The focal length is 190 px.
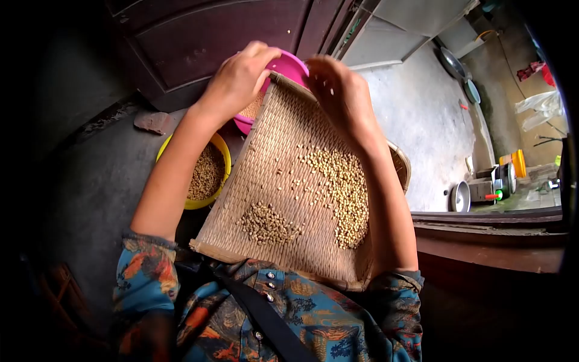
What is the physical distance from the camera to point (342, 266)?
418 mm

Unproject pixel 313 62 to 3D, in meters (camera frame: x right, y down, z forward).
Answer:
(0.030, -0.156, 0.210)

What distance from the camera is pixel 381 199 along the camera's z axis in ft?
0.724

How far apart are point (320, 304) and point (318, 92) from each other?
27.9cm

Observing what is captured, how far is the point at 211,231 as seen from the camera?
1.223 ft

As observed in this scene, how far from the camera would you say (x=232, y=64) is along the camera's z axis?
0.192 meters

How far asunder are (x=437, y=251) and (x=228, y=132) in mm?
922

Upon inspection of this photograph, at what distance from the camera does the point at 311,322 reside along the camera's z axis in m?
0.181

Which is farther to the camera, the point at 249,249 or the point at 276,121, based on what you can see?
the point at 276,121

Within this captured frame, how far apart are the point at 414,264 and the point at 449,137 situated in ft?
6.273

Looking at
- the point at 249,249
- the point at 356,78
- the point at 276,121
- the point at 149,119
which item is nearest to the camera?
the point at 356,78

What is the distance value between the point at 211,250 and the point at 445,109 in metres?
2.384

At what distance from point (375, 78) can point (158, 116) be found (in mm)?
1496

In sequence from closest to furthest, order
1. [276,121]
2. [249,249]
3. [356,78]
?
[356,78]
[249,249]
[276,121]

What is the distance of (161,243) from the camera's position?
21.1 centimetres

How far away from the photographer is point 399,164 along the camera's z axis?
413 millimetres

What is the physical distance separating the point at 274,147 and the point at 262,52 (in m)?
0.248

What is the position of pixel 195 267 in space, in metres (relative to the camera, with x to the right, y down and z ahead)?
(-0.195, 0.178, 0.313)

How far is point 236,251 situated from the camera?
365 millimetres

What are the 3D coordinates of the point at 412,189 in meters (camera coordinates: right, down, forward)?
(0.890, 0.069, 1.155)

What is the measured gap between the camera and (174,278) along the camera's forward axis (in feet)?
0.646

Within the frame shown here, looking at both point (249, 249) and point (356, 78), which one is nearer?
point (356, 78)
